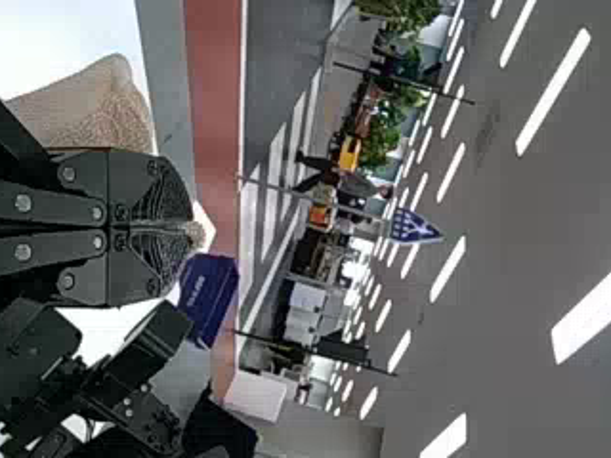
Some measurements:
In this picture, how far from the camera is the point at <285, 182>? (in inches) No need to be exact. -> 248
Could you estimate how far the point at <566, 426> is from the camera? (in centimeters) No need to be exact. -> 231
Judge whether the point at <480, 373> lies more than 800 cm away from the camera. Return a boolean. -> false
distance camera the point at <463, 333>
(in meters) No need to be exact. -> 4.56
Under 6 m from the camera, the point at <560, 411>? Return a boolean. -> true
